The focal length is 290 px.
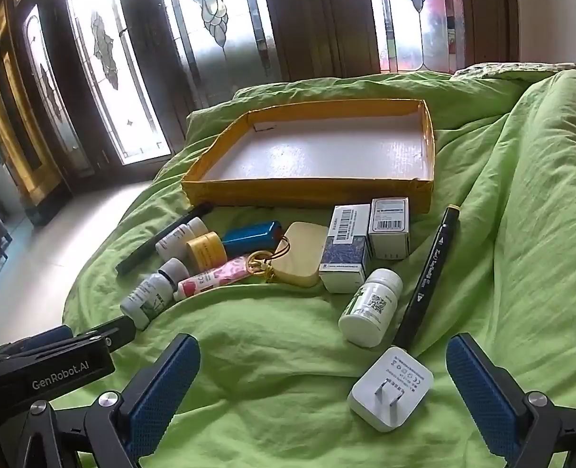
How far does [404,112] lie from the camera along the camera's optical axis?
0.409 m

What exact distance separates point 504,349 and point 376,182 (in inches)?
7.49

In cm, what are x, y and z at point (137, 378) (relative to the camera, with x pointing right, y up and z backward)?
(-5.0, -4.5, -7.6)

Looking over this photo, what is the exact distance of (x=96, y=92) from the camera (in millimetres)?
1435

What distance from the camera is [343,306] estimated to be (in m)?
0.230

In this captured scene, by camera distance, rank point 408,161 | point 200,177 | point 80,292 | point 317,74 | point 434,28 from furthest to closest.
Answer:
point 317,74 → point 434,28 → point 200,177 → point 408,161 → point 80,292

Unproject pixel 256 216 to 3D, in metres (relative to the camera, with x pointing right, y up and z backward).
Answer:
(-0.038, 0.021, -0.343)

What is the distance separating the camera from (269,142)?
1.555 feet

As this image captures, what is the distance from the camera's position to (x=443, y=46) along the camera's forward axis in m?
0.844

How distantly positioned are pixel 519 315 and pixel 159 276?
0.296 meters

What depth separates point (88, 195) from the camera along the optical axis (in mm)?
2040

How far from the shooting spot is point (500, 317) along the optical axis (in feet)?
0.477

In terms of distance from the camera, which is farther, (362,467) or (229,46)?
(229,46)

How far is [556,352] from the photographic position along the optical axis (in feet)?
0.267

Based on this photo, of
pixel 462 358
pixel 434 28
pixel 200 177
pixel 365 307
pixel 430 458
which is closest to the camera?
pixel 462 358

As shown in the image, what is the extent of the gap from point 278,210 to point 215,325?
0.525 ft

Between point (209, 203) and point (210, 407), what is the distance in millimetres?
256

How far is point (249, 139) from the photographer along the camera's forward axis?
1.646 ft

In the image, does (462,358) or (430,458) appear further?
(430,458)

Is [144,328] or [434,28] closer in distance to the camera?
[144,328]

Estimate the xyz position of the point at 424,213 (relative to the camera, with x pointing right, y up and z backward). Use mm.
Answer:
(137, 23, -274)

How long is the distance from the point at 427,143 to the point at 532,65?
1.067ft

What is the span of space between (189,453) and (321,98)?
0.527 meters
